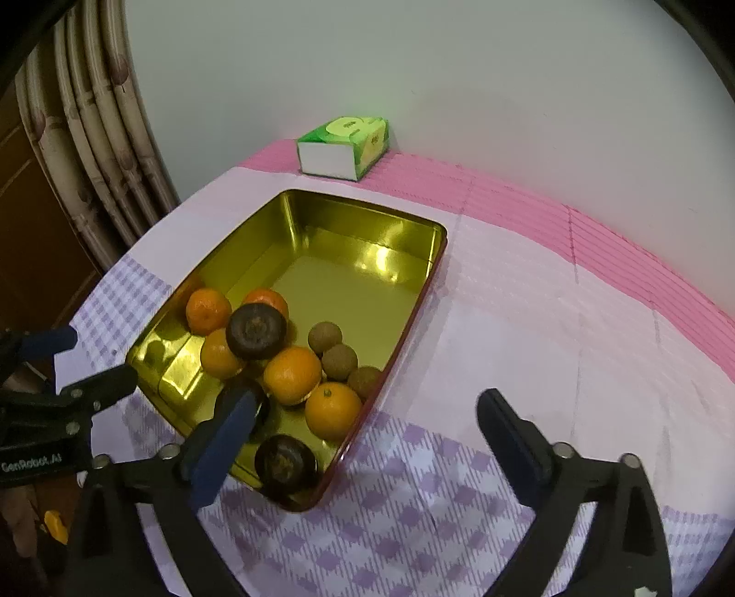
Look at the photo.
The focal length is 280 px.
Compute the depth of the point at 238,517 in camera coordinates. Answer: Approx. 136 millimetres
Work out how far the point at 416,309 is from the camera's viewpoint. Answer: Approx. 175 millimetres
Please tell me the depth of the point at 405,116 as seen from the camera. Answer: Approx. 367 millimetres
does the camera sit more than 75 millimetres from the point at 573,385
Reply YES or NO. Answer: YES
How far away does the point at 338,258 sit from the point where this was shot? Answer: Approx. 269 millimetres
What's the distance between the point at 416,309 and the point at 296,161? Answer: Approx. 378 millimetres
